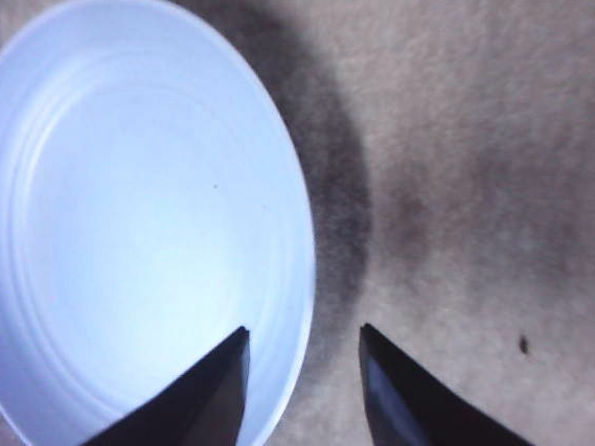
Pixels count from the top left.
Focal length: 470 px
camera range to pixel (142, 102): 0.202 m
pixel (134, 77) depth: 0.201 m
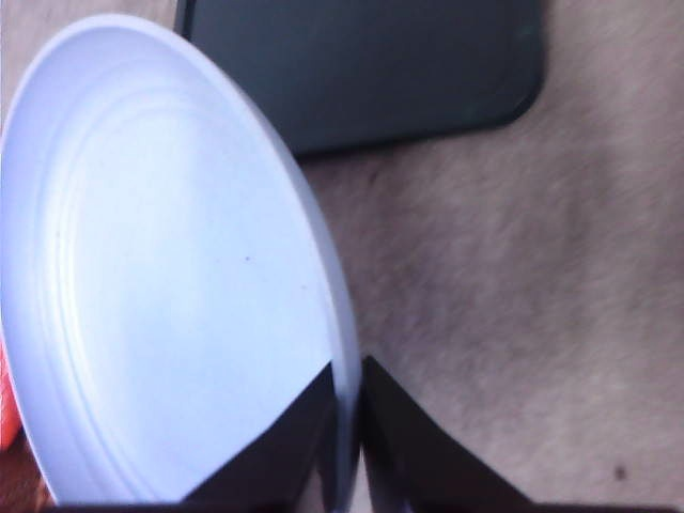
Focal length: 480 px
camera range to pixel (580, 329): 0.185 m
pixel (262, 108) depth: 0.298 m
